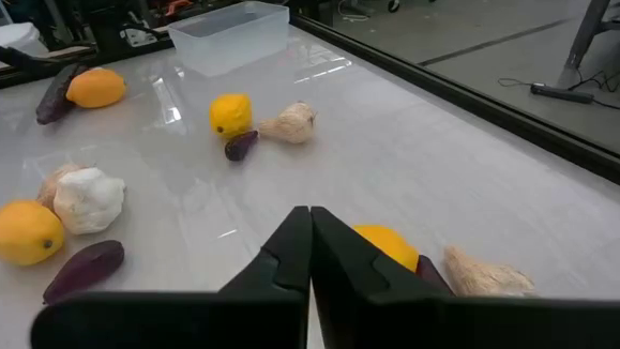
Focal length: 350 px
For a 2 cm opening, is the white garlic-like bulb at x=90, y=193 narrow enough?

No

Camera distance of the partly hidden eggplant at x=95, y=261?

About 26 cm

